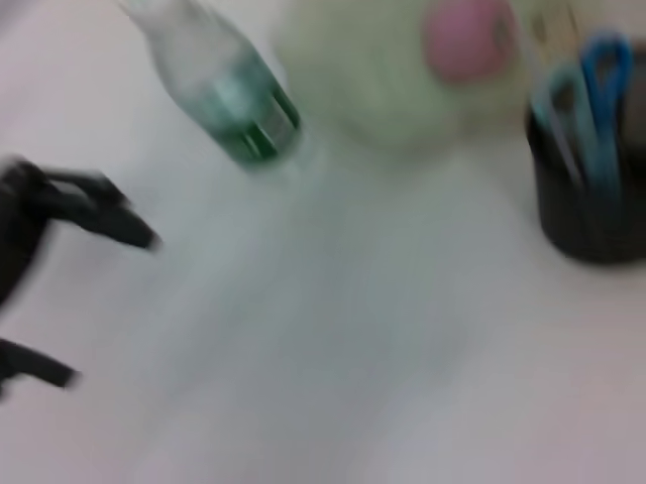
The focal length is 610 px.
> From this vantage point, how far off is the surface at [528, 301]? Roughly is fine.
~36 cm
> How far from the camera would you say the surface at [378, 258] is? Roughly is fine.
~40 cm
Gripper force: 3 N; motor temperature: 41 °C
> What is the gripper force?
3 N
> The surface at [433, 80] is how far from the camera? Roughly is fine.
~44 cm
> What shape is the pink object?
Rounded, like a ball.
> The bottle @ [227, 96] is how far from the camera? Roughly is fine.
~37 cm
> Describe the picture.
A blurry view of a pale surface with a clear and green bottle, a pale green object with a rounded pink thing by it, a dark holder with blue-handled scissors, and black gripper fingers at the left edge.
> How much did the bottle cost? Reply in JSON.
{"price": null, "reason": "A photo can't show what the bottle cost."}
